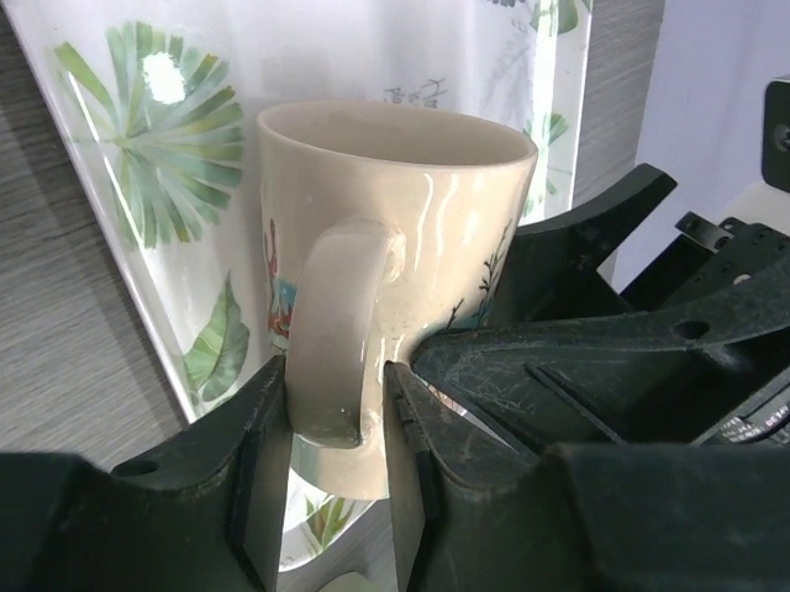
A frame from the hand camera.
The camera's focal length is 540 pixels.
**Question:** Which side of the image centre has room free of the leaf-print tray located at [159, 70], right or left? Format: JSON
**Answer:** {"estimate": "right"}

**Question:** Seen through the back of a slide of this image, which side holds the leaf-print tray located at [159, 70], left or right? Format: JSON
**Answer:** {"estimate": "right"}

